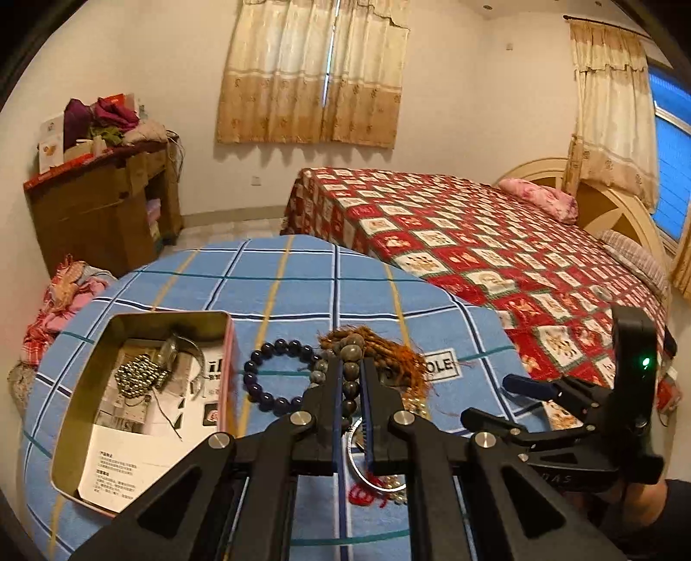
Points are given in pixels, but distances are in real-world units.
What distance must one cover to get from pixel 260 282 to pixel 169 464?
25.5 centimetres

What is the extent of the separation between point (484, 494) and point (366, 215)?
0.671m

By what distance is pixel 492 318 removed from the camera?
0.962 ft

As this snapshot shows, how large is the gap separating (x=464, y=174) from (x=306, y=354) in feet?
9.627

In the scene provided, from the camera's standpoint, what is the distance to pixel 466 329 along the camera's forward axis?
11.17 inches

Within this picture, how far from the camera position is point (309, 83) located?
1.520 m

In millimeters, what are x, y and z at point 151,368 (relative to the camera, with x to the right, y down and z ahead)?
(-196, 70, 205)

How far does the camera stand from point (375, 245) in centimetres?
57.0

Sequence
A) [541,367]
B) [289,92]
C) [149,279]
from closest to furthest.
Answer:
1. [541,367]
2. [149,279]
3. [289,92]

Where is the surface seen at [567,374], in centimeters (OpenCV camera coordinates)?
(29.8, 10.4, 26.0)

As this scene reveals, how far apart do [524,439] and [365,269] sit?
31.5cm

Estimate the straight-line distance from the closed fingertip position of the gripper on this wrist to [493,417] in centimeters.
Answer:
11.4

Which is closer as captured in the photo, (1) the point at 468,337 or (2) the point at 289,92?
(1) the point at 468,337

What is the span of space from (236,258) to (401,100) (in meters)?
2.299

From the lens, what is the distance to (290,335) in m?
0.277

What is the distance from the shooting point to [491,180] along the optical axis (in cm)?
215.4

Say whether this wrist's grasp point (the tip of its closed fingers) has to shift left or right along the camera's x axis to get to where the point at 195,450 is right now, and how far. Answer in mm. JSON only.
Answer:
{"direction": "left", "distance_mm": 44}

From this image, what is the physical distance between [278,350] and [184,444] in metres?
0.132

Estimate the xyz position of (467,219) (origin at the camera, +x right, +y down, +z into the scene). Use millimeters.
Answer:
(390, -256, 783)

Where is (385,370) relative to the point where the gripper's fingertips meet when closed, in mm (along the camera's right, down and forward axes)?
(33, 30, 98)

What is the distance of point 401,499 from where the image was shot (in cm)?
14.7

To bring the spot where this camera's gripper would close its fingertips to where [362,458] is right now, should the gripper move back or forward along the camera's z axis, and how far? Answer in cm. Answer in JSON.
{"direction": "forward", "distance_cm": 4.8}

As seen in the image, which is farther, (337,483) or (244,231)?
(244,231)

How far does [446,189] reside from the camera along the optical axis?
1.241m

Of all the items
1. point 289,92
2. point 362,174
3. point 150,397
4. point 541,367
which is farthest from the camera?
point 289,92

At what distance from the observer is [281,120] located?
164.6 cm
